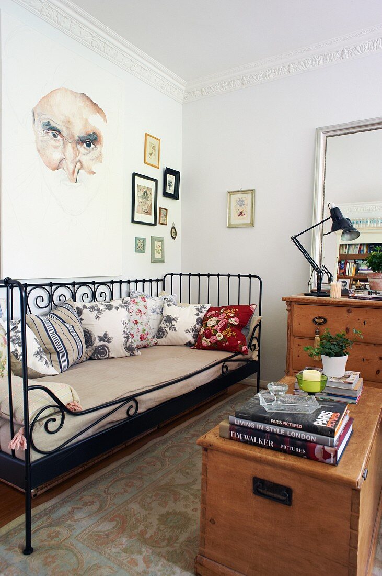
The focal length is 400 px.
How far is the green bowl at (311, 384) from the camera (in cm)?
167.3
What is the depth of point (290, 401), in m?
1.428
